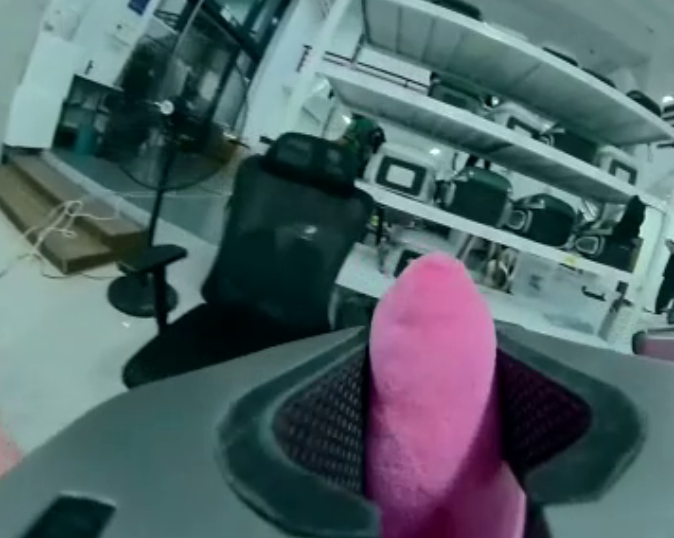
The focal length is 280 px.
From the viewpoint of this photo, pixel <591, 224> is 112.0 centimeters away.
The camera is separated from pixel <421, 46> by 117.9 centimeters.
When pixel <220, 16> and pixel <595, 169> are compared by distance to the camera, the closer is pixel <595, 169>.
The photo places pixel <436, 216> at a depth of 105.3 centimeters.
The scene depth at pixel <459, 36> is 94.3 centimeters.
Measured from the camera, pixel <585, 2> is 86.1 centimeters away.
